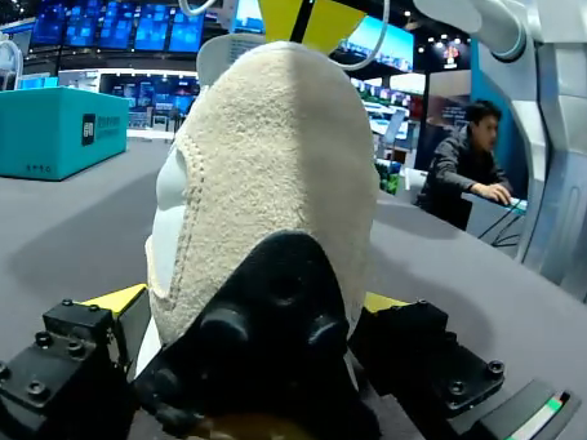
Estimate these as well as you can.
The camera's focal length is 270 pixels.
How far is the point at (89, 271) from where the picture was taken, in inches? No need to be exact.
Approx. 6 in.
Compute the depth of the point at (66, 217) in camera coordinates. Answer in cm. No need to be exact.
Approx. 20 cm.
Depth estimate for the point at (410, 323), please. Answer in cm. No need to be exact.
Approx. 7 cm.
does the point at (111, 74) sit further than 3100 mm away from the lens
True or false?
True.
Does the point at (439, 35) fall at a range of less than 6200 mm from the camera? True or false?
True.
